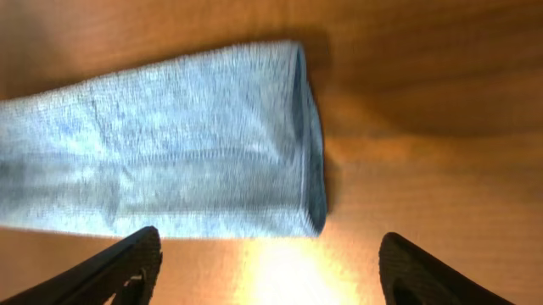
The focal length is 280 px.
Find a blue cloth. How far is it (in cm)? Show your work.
Pixel: (172, 145)
Edge pixels: (159, 63), (163, 235)
Size in the image = sqrt((163 - 159)^2 + (235 - 63)^2) = 172 px
True size: about 11.0 cm
Distance = focal length * true size / size in the image = 280 * 11.0 / 172 = 17.9 cm
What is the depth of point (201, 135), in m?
0.174
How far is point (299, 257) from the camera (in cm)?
17.2
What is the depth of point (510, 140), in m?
0.130
